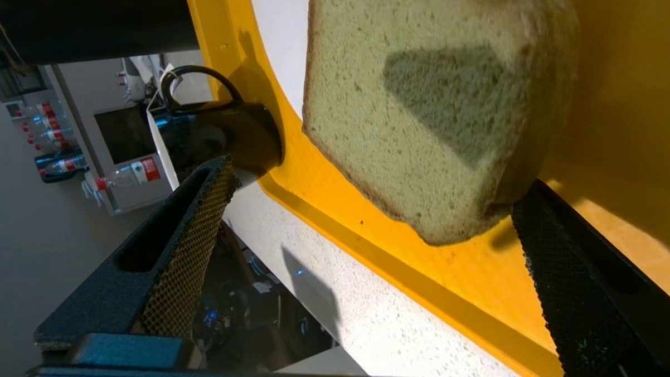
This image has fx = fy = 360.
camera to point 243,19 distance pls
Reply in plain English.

Depth: 31.1 cm.

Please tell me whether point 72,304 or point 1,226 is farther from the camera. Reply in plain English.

It would be point 1,226.

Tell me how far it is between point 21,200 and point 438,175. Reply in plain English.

Close to 240.4 cm.

